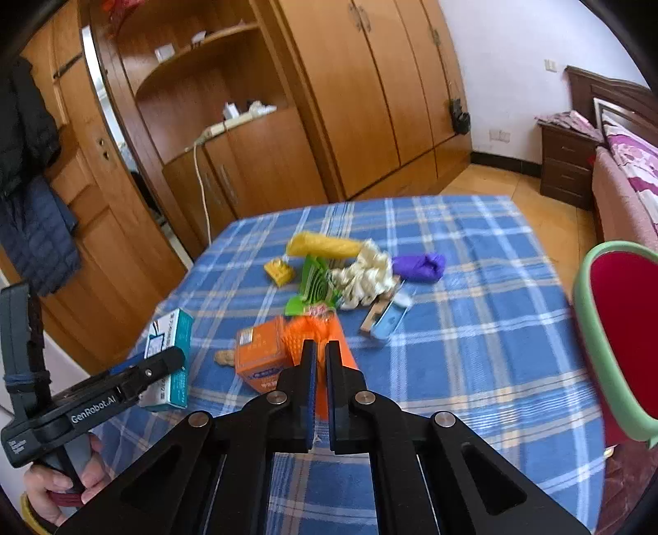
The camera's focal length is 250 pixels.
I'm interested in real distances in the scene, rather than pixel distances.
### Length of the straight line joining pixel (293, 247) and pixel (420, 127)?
That's roughly 127.4cm.

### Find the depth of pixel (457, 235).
29.7cm, roughly.

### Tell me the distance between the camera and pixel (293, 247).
Around 27.6cm.

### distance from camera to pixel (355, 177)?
Around 93.7cm.

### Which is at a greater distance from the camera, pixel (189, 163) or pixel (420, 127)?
It would be pixel (420, 127).

